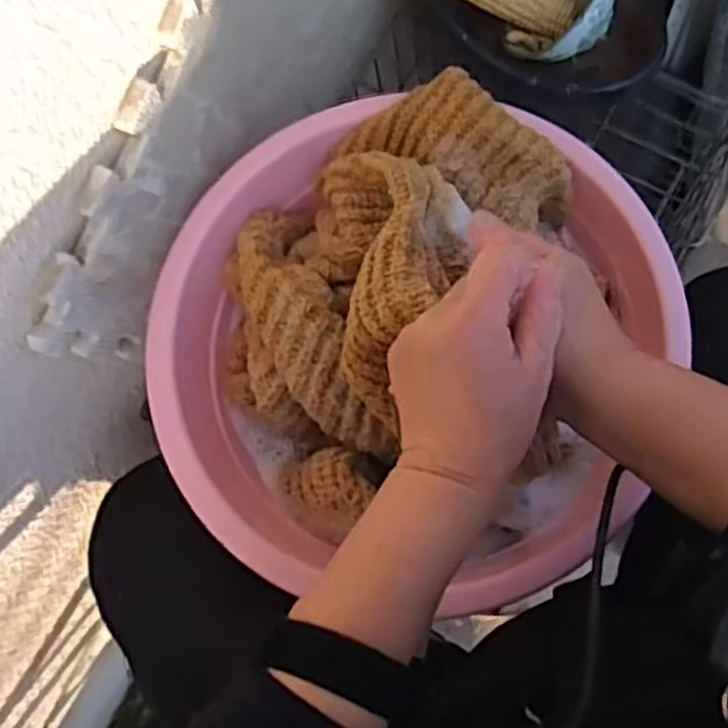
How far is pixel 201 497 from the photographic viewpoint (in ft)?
1.74

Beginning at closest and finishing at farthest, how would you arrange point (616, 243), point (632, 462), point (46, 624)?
point (632, 462) → point (616, 243) → point (46, 624)

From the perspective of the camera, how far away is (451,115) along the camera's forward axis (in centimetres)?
51.5

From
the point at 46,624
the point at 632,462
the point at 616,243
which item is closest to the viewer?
the point at 632,462

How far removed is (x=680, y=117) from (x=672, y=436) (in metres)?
0.51

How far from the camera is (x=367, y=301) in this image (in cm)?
45.1

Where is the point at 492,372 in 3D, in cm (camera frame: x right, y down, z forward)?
(6.2, 0.4, 35.4)

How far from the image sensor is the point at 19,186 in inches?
19.03

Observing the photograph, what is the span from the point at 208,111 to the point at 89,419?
262 mm

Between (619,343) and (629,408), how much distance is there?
1.45 inches

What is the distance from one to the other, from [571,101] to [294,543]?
427 millimetres

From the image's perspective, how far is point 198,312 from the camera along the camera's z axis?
57.0 centimetres

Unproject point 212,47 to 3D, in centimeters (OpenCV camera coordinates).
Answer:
(-9.5, -21.5, 54.7)

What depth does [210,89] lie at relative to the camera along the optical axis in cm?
56.7

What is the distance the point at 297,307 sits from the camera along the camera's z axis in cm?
51.8

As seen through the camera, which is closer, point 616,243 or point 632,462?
point 632,462

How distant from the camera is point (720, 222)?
3.481ft

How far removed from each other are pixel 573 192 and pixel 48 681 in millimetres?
676

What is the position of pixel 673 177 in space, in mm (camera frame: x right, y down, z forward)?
(382, -228, 888)

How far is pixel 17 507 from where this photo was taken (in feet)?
2.08

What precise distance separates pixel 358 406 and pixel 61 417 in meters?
0.24

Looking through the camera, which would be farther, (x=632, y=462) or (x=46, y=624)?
(x=46, y=624)

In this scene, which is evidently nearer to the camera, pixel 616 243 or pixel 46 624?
pixel 616 243
